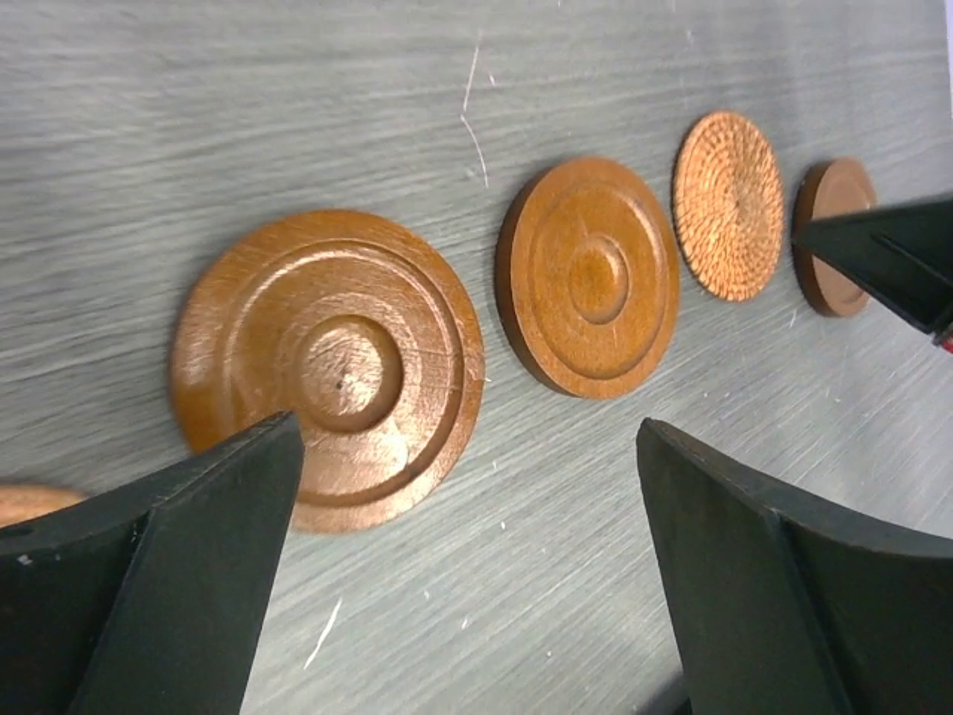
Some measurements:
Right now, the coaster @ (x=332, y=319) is 7.2 cm from the gripper tips.
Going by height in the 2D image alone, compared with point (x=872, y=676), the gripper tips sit higher.
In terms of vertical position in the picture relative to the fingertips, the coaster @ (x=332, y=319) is further up.
